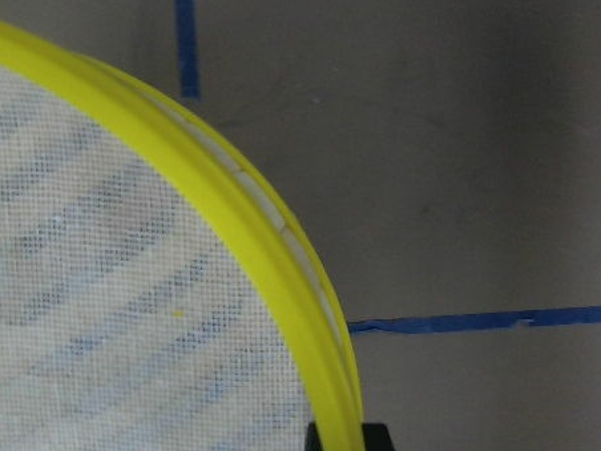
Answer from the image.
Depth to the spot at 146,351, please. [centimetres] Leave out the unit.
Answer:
15.7
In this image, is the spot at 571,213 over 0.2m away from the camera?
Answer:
yes
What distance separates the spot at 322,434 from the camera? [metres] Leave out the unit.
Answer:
0.116
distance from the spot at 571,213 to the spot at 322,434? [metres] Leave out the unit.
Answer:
0.272
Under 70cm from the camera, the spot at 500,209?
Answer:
yes
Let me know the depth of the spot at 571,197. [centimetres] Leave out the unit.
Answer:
34.0
